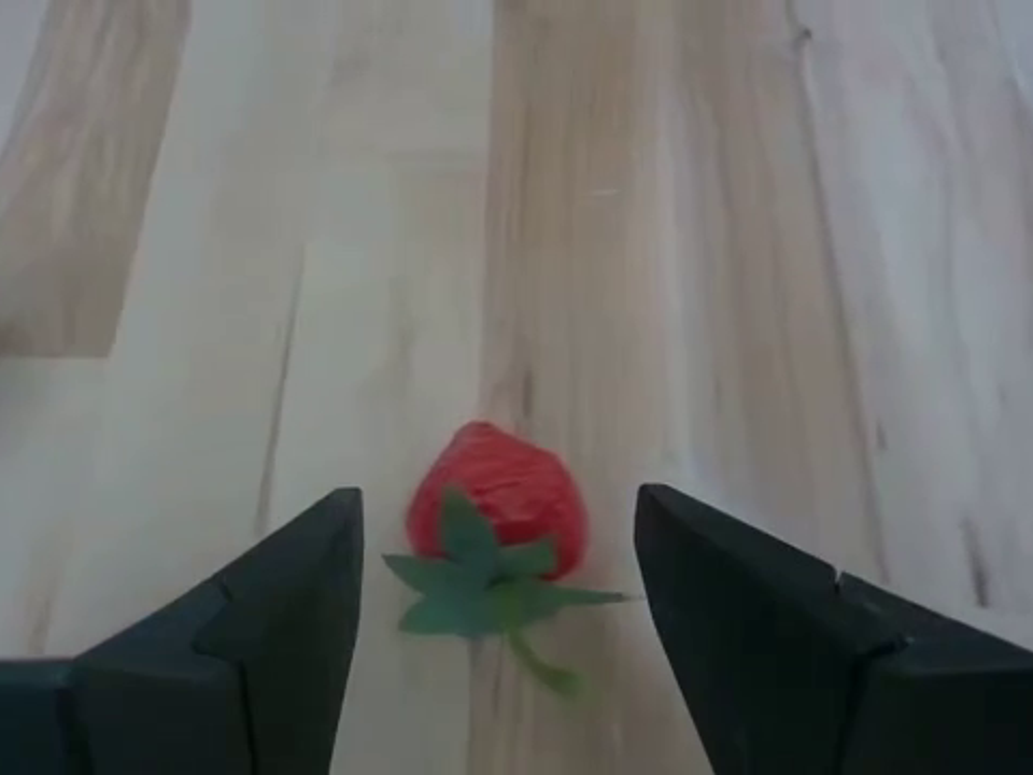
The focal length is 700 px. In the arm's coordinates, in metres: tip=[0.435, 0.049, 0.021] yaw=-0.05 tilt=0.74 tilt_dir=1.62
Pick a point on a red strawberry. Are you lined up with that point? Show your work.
Red strawberry: at (496, 506)
Going straight down, the gripper lands at: (504, 518)
Error right in the picture ≈ -0.001 m
Error up in the picture ≈ 0.002 m
Picture right, in the arm's axes = (cos(yaw), sin(yaw)) = (cos(-0.05), sin(-0.05)) = (0.999, -0.050)
Picture up, in the arm's axes = (-sin(yaw), cos(yaw)) = (0.050, 0.999)
Move = error right · picture right + error up · picture up = -0.001 · (0.999, -0.050) + 0.002 · (0.050, 0.999) = (-0.001, 0.002) m
New position = tip + move = (0.435, 0.049) + (-0.001, 0.002) = (0.434, 0.051) m
Length of the move = √((-0.001)² + 0.002²) = 0.002 m
Lined up (within 0.02 m)? 0.002 < 0.02, so yes
